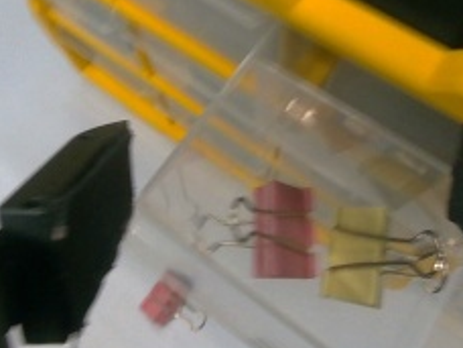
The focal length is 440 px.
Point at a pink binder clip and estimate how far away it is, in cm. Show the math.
Location: (165, 306)
Edge pixels: (155, 286), (198, 330)
Size in pixels = √((198 − 155)² + (330 − 286)²) = 62 px
Real size ≈ 5.4 cm
Distance from the camera = focal length × real size / size in pixels = 440 × 5.4 / 62 = 38.3 cm
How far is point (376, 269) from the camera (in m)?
0.182
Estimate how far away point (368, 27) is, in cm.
14.9
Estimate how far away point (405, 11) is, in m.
0.150
